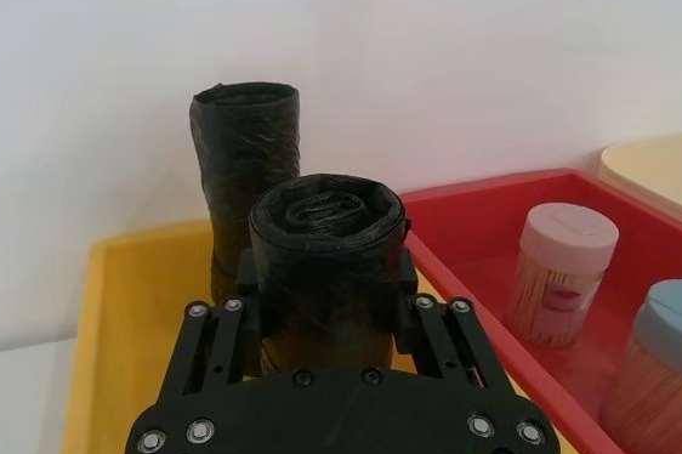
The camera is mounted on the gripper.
The distance between the camera and the pink-lidded jar located at (568,238) comes out to 279 millimeters.
At full length, the pink-lidded jar located at (568,238) measures close to 94 millimeters.
